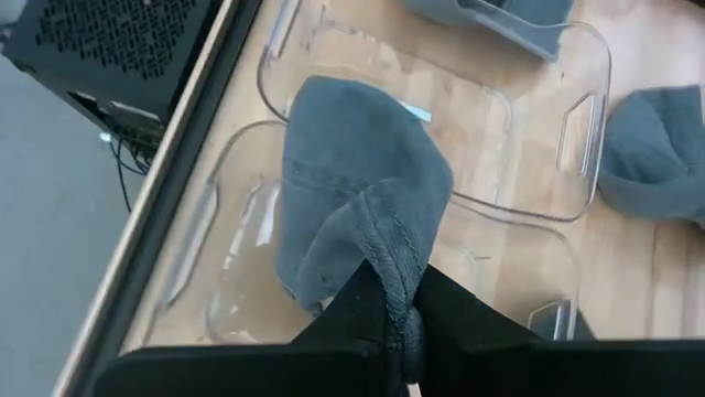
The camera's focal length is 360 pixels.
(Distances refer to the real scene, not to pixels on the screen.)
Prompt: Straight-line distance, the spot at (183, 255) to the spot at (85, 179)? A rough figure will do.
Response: 950 millimeters

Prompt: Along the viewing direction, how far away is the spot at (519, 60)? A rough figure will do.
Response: 398 millimeters

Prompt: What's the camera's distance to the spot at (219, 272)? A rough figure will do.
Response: 294 millimeters

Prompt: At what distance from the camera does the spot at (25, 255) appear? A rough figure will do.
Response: 945 millimeters

